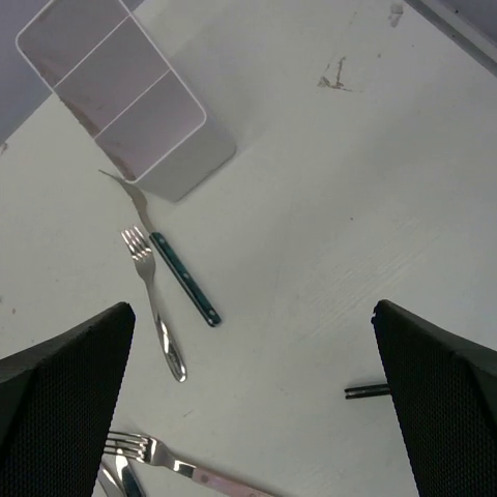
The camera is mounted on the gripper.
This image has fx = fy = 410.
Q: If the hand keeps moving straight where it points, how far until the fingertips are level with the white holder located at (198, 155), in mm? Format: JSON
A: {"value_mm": 232}
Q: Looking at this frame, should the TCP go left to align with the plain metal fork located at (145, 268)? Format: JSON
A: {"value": true}
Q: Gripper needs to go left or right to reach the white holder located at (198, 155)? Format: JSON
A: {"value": "left"}
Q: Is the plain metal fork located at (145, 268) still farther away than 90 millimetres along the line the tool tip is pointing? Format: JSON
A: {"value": true}
